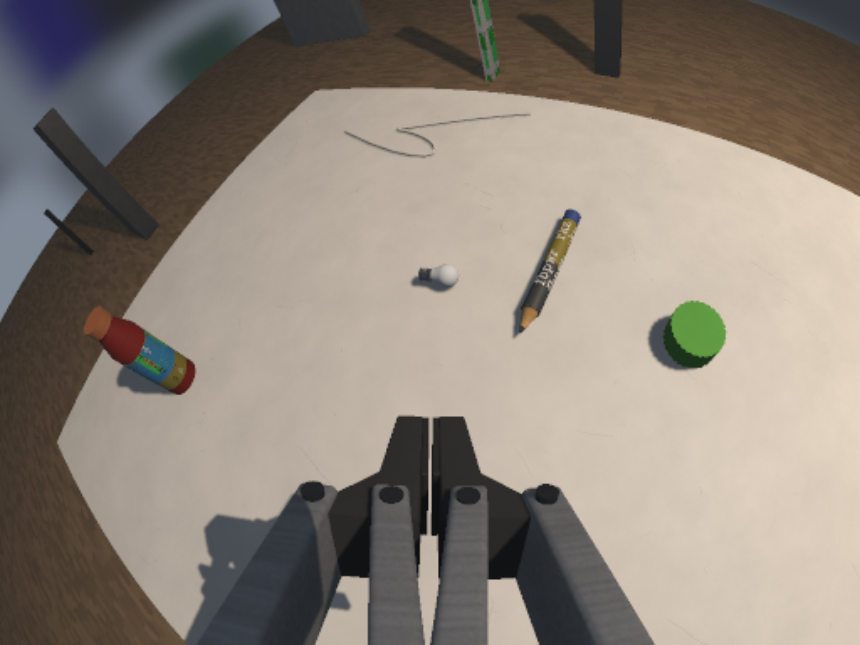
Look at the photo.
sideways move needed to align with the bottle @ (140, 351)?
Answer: left 28.0 cm
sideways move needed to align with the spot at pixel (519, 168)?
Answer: right 9.7 cm
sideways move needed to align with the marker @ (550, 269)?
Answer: right 9.9 cm
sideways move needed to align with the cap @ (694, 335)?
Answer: right 20.0 cm
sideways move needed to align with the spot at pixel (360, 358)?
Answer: left 6.3 cm
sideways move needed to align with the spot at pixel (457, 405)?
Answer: right 2.0 cm
